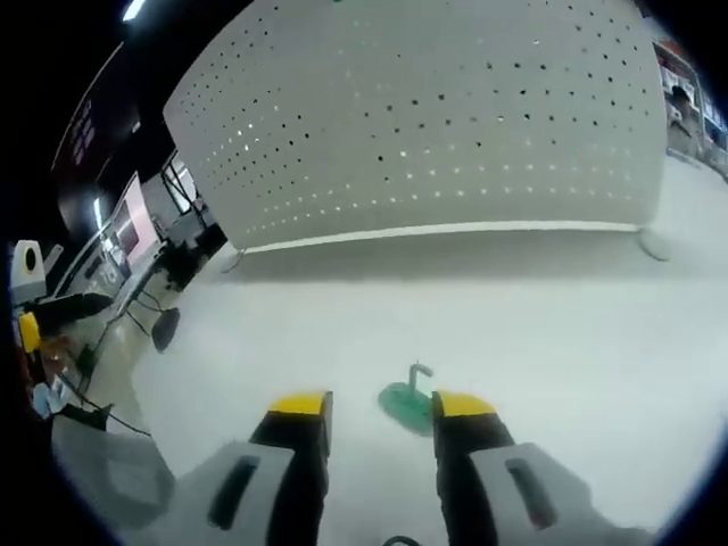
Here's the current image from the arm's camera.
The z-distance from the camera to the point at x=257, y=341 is 23.4 cm.
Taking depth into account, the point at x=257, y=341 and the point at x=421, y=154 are 26.3 cm apart.
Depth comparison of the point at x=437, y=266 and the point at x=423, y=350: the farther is the point at x=437, y=266.
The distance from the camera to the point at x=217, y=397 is 18.9 cm.
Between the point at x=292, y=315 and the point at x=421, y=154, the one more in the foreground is the point at x=421, y=154.
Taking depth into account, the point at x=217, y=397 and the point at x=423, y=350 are 21.7 cm apart.
